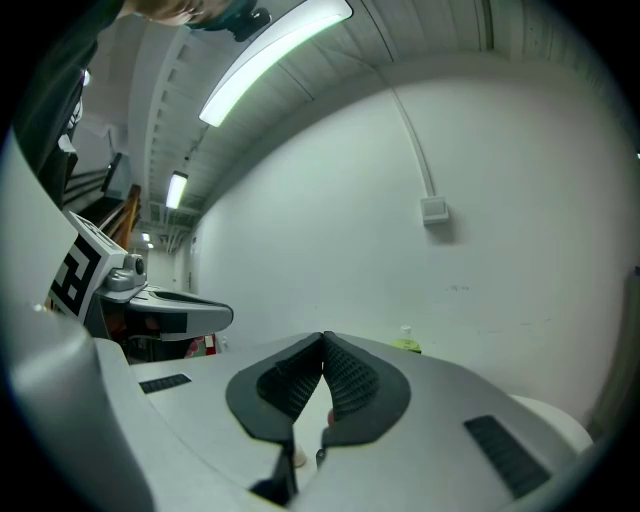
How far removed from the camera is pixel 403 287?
510mm

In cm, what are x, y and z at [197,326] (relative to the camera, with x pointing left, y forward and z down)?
(11.5, 10.6, 6.4)

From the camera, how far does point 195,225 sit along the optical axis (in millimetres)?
2759

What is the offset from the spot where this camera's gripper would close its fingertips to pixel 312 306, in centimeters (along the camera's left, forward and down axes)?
(5.0, 62.6, 19.7)

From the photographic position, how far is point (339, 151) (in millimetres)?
745

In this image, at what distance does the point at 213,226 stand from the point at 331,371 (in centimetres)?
242.0

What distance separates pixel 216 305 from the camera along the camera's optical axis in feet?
0.442

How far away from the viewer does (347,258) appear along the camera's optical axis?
65.4 centimetres

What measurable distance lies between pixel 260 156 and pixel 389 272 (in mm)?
1592

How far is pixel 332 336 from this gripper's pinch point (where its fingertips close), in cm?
1.5

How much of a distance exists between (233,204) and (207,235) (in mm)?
965

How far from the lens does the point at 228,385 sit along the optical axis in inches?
1.81

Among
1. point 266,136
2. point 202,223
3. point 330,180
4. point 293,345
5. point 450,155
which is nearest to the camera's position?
point 293,345

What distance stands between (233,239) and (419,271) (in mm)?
1529

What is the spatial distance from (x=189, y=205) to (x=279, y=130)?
2677mm

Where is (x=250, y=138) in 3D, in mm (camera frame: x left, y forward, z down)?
(850, 1391, -1370)

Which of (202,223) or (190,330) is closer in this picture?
(190,330)

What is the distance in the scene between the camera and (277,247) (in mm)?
940

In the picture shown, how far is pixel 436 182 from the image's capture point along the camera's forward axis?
1.526ft

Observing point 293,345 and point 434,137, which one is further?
point 434,137

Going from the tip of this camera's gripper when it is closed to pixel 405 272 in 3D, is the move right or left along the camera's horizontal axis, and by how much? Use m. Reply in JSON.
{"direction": "right", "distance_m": 0.305}

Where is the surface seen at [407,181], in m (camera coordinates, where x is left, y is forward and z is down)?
(-0.339, 0.532, -0.304)

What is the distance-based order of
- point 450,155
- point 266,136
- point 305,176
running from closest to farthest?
point 450,155 < point 305,176 < point 266,136

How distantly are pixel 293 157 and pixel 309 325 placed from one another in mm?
1115

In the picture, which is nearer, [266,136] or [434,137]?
[434,137]

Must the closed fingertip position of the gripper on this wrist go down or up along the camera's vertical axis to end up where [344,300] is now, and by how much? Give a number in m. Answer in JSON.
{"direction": "down", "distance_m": 0.138}

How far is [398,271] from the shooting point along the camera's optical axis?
52.7cm
